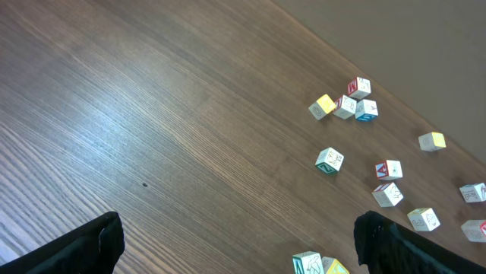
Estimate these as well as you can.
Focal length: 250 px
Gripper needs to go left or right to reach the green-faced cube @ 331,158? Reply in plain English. Right for the green-faced cube @ 331,158.
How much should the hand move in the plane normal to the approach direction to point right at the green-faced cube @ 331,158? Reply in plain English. Move the gripper 145 mm right and 137 mm down.
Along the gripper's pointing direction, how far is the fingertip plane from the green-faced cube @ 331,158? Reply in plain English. The green-faced cube @ 331,158: 278 mm.
